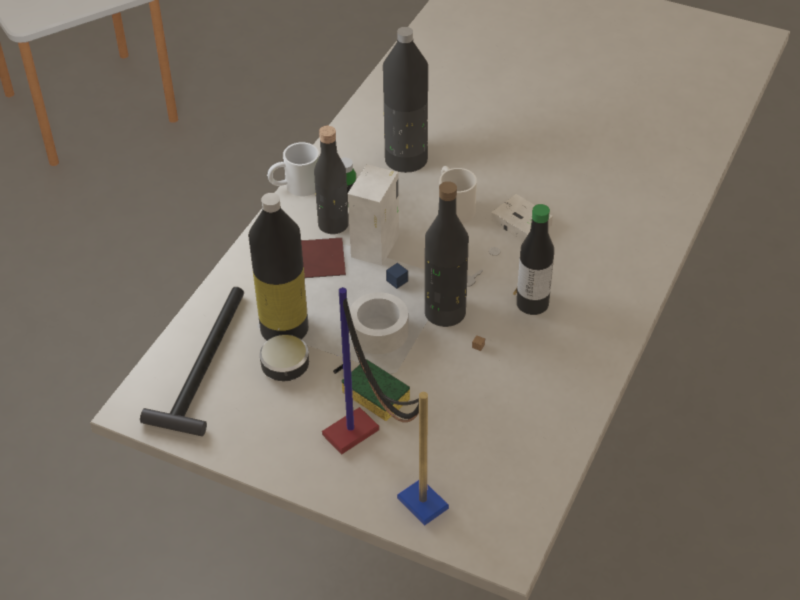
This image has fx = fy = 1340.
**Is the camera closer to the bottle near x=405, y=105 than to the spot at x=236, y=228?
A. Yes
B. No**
A

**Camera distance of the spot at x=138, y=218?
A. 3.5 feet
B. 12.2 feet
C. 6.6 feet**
B

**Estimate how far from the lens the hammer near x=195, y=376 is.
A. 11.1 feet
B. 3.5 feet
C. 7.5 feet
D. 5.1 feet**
C

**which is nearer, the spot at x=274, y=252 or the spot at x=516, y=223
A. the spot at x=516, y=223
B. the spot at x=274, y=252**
B

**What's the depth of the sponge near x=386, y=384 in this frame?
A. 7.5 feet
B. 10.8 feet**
A

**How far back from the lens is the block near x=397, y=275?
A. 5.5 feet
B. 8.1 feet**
B

